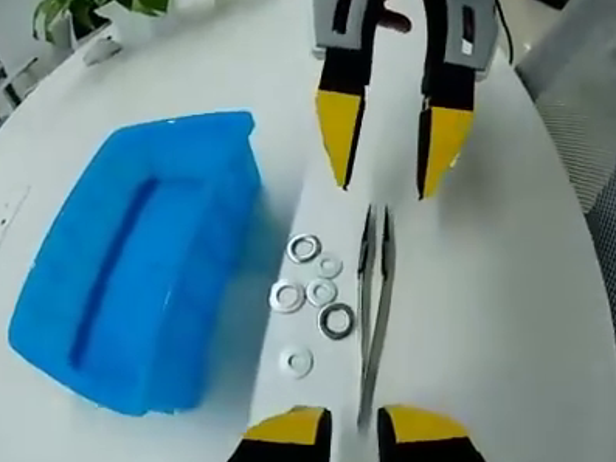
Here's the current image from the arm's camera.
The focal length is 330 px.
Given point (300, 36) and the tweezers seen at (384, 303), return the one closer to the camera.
The tweezers seen at (384, 303).

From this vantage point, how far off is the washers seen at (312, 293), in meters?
0.167 meters.

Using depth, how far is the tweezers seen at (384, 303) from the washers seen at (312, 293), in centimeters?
3.7 centimeters.

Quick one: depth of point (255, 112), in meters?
0.276 meters.

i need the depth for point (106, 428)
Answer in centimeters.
13.7 centimeters.

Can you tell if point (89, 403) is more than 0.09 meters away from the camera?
Yes.

